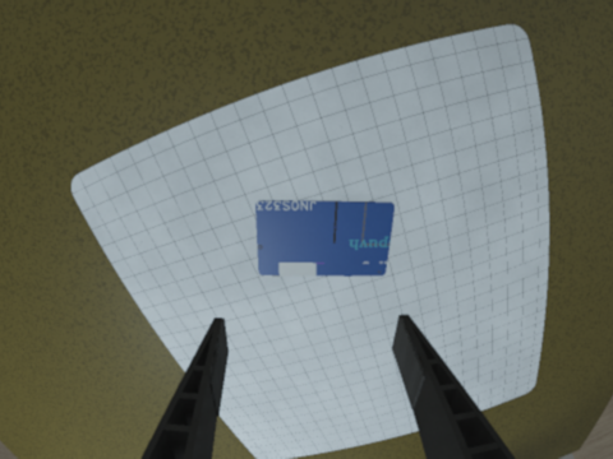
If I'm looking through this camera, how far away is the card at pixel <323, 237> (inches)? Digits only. 9.3
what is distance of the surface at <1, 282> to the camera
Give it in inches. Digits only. 10.0
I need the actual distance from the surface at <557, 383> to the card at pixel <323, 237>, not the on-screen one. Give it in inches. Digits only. 12.7
